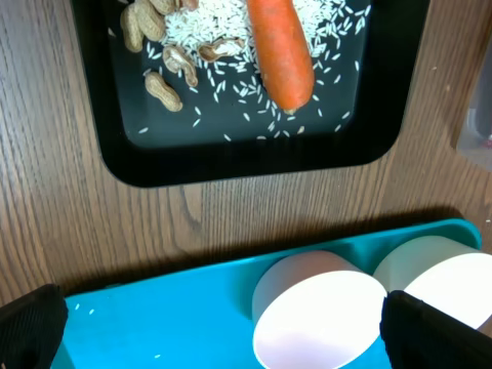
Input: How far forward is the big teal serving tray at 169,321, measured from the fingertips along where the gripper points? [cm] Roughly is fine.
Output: 15 cm
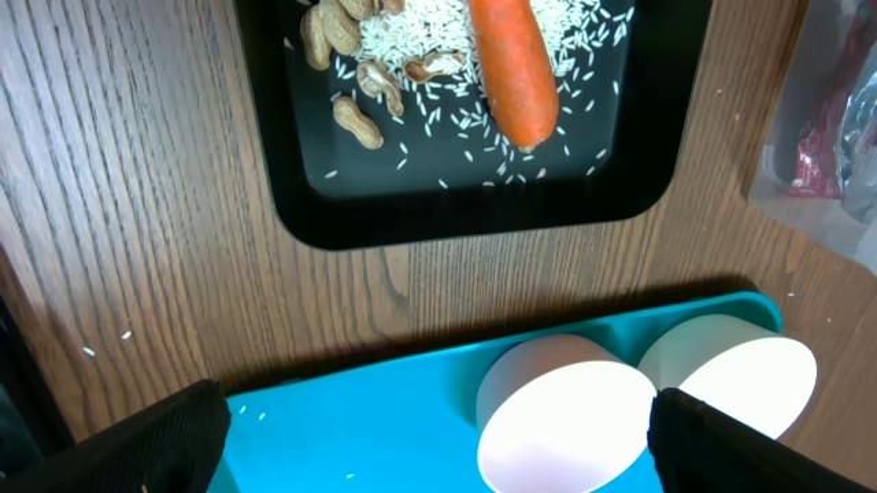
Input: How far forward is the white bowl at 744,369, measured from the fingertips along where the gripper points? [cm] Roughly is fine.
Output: 15 cm
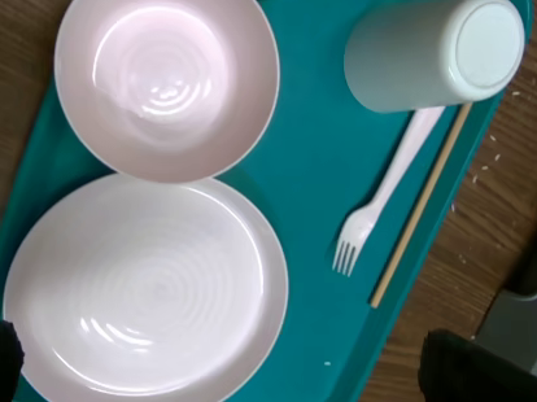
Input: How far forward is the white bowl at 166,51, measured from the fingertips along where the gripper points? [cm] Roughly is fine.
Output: 20 cm
